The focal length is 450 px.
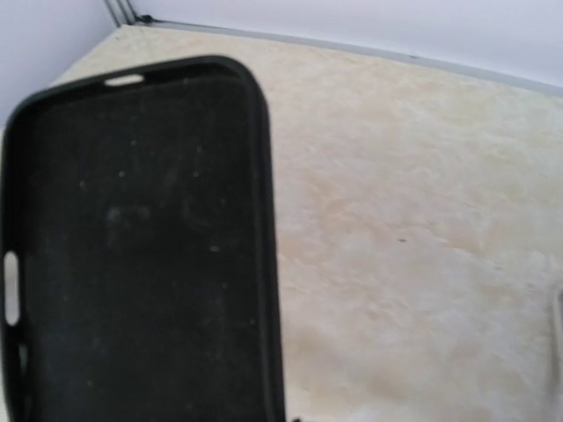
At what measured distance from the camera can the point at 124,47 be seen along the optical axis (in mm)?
678

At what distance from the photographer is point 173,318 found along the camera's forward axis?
0.317 ft

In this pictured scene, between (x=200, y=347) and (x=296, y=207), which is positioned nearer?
(x=200, y=347)

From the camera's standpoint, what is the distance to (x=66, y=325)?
0.336ft

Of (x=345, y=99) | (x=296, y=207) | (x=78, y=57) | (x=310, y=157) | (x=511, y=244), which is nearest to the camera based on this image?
(x=511, y=244)

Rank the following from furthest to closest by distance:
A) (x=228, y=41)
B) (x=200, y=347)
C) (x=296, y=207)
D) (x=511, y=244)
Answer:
(x=228, y=41) → (x=296, y=207) → (x=511, y=244) → (x=200, y=347)

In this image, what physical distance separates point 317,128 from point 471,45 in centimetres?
20.9

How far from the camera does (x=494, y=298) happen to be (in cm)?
30.0

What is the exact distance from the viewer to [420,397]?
271mm

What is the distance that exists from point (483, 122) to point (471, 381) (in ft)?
0.826

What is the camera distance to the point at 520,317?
28.7 cm

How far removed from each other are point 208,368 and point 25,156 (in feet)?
0.241

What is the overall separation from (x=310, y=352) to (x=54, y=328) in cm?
23.1

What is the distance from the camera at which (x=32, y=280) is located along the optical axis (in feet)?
0.343

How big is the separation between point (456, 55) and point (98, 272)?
19.80 inches

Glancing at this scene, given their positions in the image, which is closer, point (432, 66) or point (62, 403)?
point (62, 403)

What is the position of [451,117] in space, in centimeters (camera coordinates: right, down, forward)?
(17.2, -9.3, 42.1)

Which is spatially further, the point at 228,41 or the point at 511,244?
the point at 228,41

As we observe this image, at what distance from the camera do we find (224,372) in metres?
0.092

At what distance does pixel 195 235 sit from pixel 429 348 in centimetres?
24.4

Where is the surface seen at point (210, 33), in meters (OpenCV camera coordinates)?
(-0.099, -0.264, 0.636)

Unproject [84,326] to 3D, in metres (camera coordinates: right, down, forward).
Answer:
(-0.046, 0.028, 0.102)

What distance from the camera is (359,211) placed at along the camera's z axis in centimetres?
37.6
